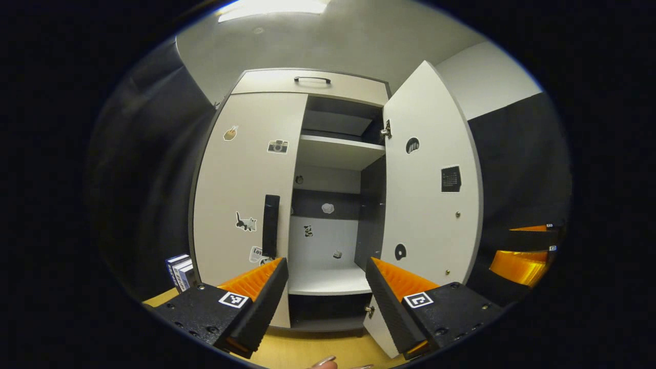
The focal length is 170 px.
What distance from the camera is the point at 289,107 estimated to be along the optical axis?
38.0cm

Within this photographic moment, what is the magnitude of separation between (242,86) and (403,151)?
0.52 meters

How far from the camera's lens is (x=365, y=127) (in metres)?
0.60

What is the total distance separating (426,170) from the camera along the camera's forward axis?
24.2cm

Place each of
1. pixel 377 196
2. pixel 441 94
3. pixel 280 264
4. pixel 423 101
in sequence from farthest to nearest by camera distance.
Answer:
pixel 377 196 → pixel 423 101 → pixel 441 94 → pixel 280 264

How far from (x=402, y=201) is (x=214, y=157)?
0.45 metres

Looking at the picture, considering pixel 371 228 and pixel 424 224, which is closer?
pixel 424 224

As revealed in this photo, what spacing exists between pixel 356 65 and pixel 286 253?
2.09m

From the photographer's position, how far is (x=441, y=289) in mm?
61

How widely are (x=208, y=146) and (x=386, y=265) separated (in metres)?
0.46

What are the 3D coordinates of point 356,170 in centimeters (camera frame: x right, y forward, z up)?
(12.2, 68.6, 7.5)

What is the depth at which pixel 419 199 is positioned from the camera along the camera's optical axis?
256 millimetres

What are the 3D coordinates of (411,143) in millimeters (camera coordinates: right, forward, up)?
(169, 288, 98)

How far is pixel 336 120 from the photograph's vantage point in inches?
22.32

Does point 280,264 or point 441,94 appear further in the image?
point 441,94

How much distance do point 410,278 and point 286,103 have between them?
1.558ft

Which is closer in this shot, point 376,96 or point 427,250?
point 427,250

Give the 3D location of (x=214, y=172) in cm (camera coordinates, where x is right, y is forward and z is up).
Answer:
(-27.3, 32.6, 3.8)

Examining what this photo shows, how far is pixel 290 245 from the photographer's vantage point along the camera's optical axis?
63.2 cm

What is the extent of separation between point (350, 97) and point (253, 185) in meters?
0.38

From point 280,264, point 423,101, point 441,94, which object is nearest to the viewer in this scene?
point 280,264

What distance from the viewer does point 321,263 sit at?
2.076ft

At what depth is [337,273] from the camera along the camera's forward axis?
0.50 m
